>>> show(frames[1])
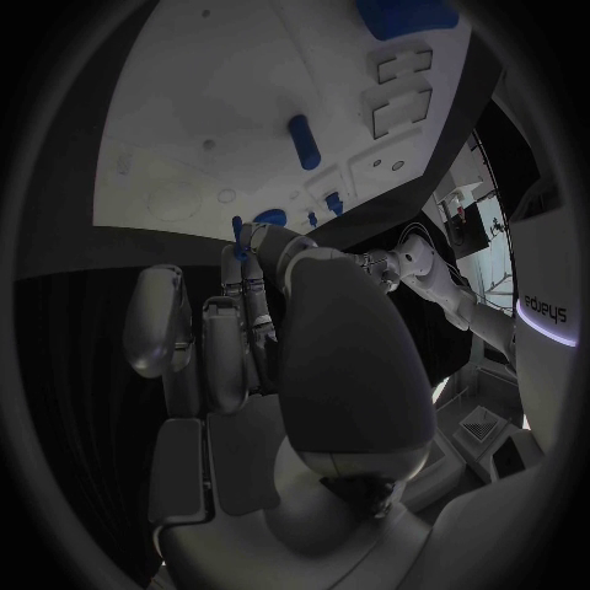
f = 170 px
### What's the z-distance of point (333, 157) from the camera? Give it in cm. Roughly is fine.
17 centimeters

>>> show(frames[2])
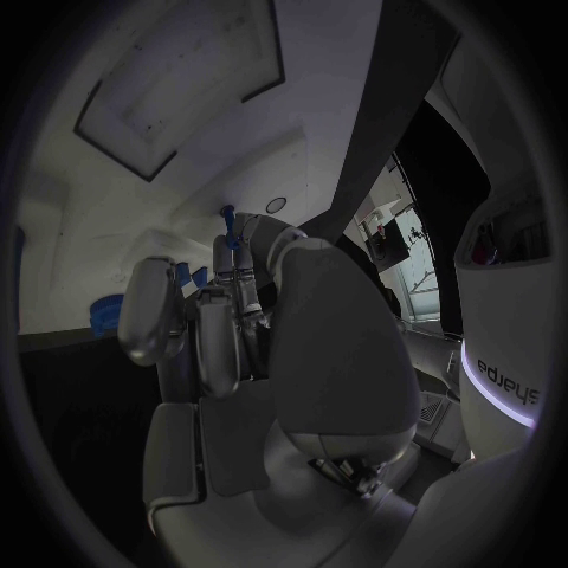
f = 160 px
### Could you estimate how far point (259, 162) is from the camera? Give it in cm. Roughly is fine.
9 centimeters

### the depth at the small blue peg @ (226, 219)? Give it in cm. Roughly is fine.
12 centimeters

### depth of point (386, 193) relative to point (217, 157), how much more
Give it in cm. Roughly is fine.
121 centimeters

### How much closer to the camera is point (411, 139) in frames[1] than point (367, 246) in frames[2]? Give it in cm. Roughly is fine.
147 centimeters

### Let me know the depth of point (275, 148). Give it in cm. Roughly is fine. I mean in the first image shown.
12 centimeters

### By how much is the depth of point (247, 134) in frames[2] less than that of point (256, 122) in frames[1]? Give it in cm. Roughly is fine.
2 centimeters

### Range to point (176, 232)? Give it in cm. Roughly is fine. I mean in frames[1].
19 centimeters

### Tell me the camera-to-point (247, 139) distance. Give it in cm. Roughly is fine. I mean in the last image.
8 centimeters

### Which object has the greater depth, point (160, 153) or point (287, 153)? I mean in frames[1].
point (287, 153)

